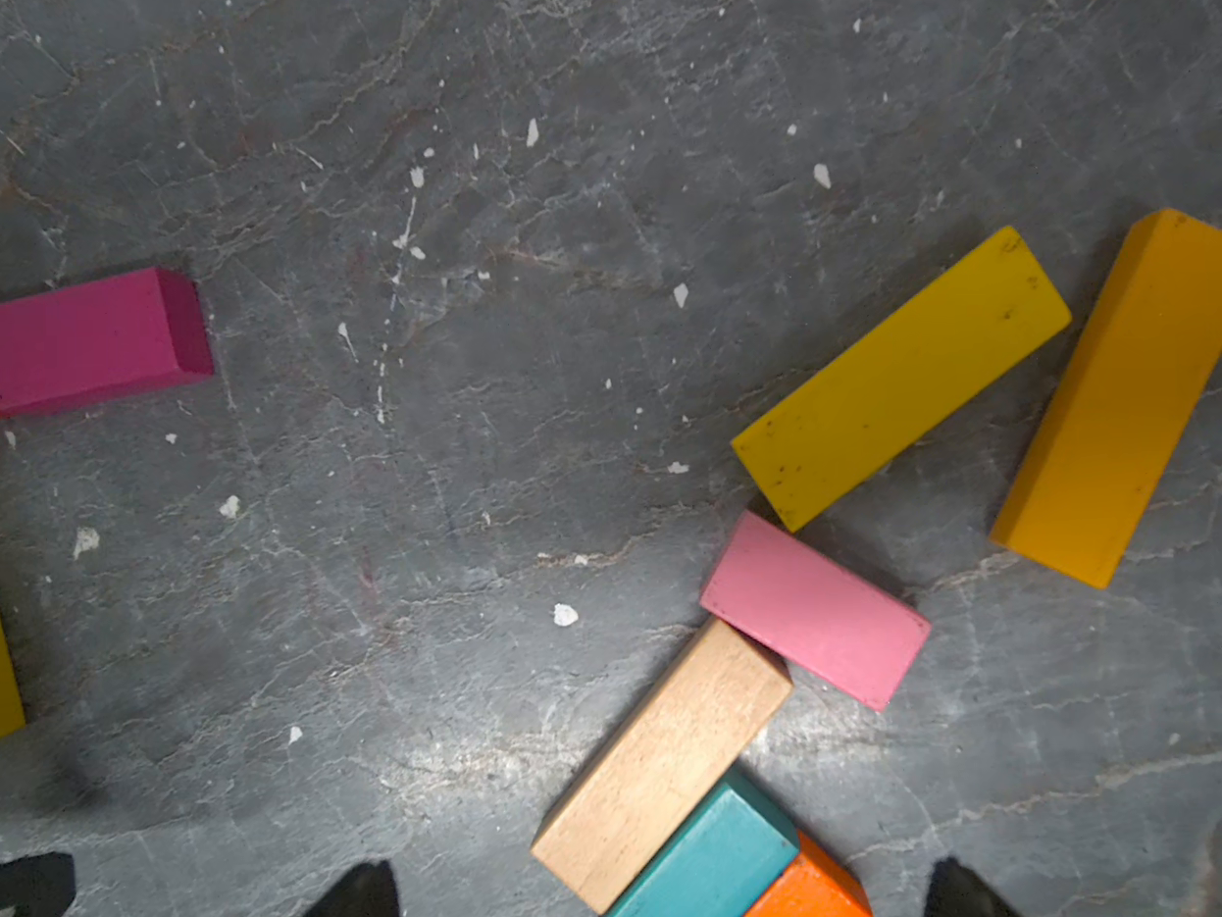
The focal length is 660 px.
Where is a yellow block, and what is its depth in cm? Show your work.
Position in the image: (989, 310)
Edge pixels: (760, 487), (1043, 270)
Size in pixels = sqrt((1043 - 760)**2 + (487 - 270)**2) = 357 px
Actual size ~ 9.2 cm
Distance from the camera = focal length * actual size / size in pixels = 660 * 9.2 / 357 = 17.0 cm
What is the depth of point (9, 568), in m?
0.22
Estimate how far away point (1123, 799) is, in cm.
20.2
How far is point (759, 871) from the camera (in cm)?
19.7
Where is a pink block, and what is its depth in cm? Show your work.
Position in the image: (779, 592)
Edge pixels: (722, 557), (907, 668)
Size in pixels = sqrt((907 - 722)**2 + (668 - 557)**2) = 216 px
Actual size ~ 6.0 cm
Distance from the camera = focal length * actual size / size in pixels = 660 * 6.0 / 216 = 18.3 cm
